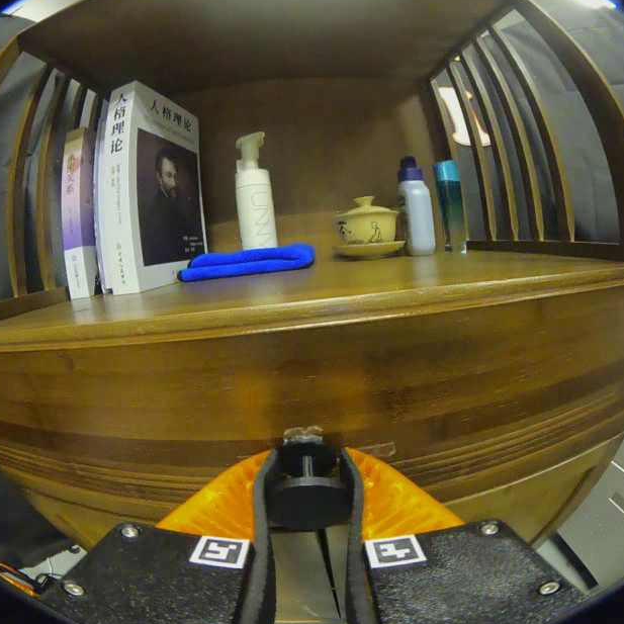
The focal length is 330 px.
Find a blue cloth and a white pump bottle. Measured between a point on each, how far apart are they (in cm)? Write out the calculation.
Blue cloth: pixel (211, 265), depth ≈ 33.1 cm
White pump bottle: pixel (256, 219), depth ≈ 35.9 cm
Offset in the image plane ≈ 7.7 cm
Depth offset = 35.9 - 33.1 = 2.8 cm
Straight-line distance = √(offset in the image plane² + depth offset²) = √(7.7² + 2.8²) = 8.2 cm
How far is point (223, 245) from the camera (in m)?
0.46
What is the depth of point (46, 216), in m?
0.26
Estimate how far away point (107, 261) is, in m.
0.27
